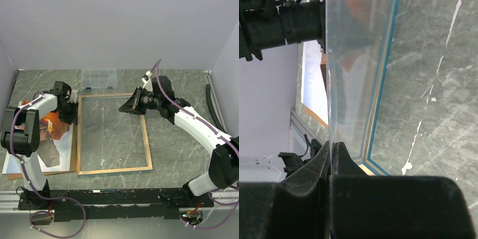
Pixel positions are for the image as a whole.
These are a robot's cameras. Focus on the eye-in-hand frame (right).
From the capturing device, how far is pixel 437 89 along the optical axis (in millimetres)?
322

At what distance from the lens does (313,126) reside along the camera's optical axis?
67.3 centimetres

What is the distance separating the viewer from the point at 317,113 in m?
0.640

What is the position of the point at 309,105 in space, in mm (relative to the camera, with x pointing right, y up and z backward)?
(-154, 43, -672)

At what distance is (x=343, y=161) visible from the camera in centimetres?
10.1

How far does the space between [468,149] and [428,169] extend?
75 millimetres

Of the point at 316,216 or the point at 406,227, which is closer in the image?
the point at 406,227

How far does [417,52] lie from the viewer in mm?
341

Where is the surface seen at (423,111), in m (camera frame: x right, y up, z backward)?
(0.101, 0.013, -0.347)

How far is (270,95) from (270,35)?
45.5 cm

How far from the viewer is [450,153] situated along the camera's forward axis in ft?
1.048

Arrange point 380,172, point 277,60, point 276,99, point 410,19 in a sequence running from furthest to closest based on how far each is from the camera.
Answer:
point 276,99
point 277,60
point 380,172
point 410,19

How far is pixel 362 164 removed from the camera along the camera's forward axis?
1.592ft

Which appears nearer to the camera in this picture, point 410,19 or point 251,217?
point 251,217

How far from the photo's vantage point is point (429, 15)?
0.317 meters

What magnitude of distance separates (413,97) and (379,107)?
8.3cm

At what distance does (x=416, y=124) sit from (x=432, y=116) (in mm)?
32
